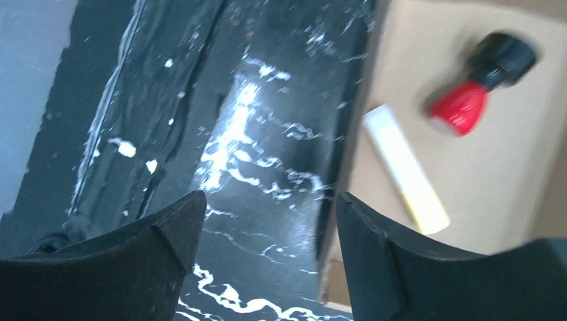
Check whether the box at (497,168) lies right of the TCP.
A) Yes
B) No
A
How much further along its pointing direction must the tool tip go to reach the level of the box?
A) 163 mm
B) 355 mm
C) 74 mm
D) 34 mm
C
